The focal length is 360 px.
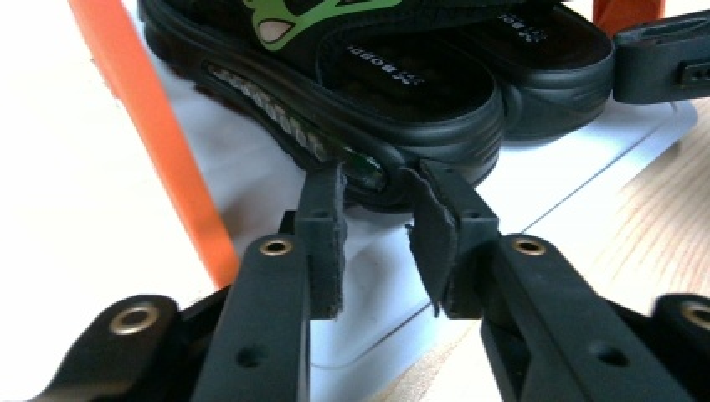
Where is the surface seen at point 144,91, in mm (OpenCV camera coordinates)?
(-43, -22, 74)

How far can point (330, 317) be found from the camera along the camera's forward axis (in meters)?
0.083

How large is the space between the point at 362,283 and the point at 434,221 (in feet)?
0.139

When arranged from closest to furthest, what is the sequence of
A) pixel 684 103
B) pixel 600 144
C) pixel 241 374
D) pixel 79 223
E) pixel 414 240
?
1. pixel 241 374
2. pixel 414 240
3. pixel 79 223
4. pixel 600 144
5. pixel 684 103

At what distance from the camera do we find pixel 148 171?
0.141m

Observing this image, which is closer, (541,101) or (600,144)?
(541,101)

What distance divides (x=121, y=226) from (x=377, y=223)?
0.090 metres

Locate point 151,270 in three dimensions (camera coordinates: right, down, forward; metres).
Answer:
(-0.067, 0.023, 0.120)

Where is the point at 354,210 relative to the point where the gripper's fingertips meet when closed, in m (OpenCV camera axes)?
(-0.005, 0.008, 0.024)

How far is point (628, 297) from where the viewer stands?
0.442ft

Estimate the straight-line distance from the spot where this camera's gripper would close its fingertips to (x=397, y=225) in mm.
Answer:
29

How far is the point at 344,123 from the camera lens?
0.371 ft

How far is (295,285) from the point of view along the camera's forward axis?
6.1 centimetres

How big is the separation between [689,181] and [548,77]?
4.12 inches

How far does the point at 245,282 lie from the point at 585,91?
144 millimetres

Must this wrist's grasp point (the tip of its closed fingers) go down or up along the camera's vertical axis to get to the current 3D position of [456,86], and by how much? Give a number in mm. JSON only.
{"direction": "up", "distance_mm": 31}

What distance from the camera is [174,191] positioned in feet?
0.275

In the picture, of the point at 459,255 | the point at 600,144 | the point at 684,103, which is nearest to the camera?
the point at 459,255

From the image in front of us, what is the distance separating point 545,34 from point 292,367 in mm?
165

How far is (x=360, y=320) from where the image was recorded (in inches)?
4.32

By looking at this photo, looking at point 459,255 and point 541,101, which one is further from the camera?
point 541,101

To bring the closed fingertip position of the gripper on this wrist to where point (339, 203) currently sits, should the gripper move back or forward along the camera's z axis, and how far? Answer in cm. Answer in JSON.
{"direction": "back", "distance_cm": 2.1}

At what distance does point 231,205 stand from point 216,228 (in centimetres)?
4.2

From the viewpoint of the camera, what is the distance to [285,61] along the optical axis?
12.3 cm

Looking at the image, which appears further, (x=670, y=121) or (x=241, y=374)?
(x=670, y=121)

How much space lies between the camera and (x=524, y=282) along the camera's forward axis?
0.061 m

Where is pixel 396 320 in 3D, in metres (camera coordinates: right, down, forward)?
(0.012, 0.036, 0.111)
